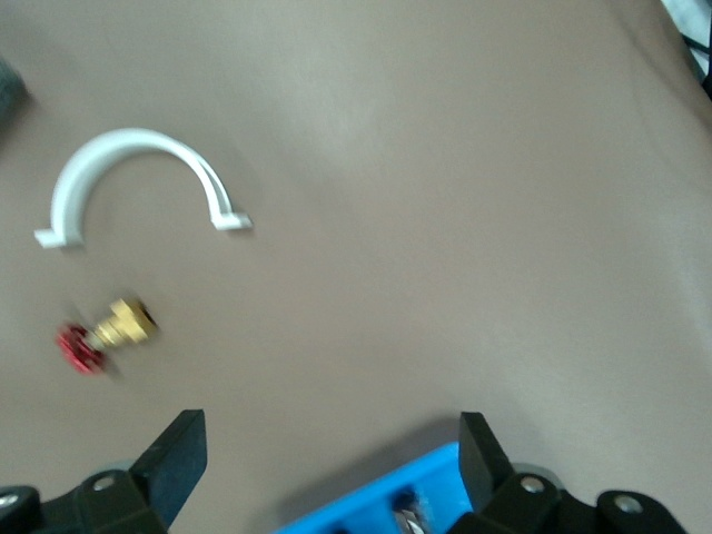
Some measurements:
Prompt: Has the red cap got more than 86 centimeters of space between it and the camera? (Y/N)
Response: N

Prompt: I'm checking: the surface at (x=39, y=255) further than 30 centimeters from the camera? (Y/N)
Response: Y

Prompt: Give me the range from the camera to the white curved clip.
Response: 38.9 centimeters

